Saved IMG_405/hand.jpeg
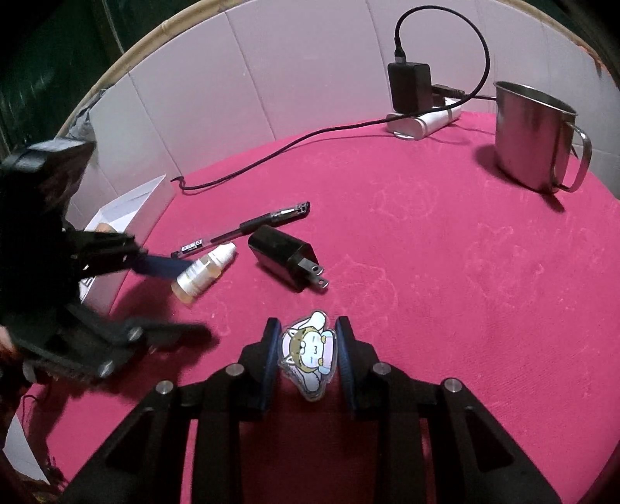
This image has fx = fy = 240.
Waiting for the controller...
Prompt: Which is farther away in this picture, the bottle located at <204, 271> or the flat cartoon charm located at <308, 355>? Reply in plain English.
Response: Out of the bottle located at <204, 271> and the flat cartoon charm located at <308, 355>, the one further from the camera is the bottle.

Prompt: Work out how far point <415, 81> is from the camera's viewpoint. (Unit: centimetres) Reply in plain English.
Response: Looking through the camera, point <415, 81> is about 18.5 cm away.

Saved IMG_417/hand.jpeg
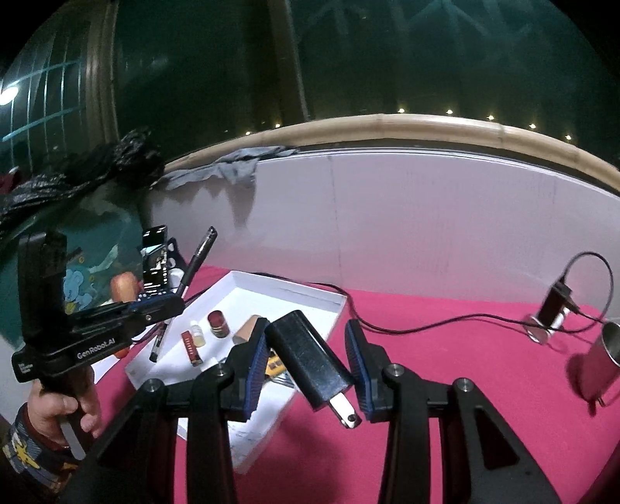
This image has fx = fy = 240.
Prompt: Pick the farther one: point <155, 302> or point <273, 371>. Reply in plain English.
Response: Given point <155, 302> and point <273, 371>, the farther one from the lens is point <273, 371>.

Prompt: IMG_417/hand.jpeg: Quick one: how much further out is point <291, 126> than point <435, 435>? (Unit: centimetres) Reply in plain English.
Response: Taking point <435, 435> as the reference, point <291, 126> is farther away by 18.8 cm.

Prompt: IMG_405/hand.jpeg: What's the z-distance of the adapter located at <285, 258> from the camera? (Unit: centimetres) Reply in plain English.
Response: The depth at the adapter located at <285, 258> is 13.4 cm.

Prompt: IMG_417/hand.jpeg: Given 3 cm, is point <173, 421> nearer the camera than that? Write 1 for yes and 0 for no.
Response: 0

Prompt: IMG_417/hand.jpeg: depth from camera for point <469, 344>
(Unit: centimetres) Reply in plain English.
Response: The range from the camera to point <469, 344> is 28.5 cm.

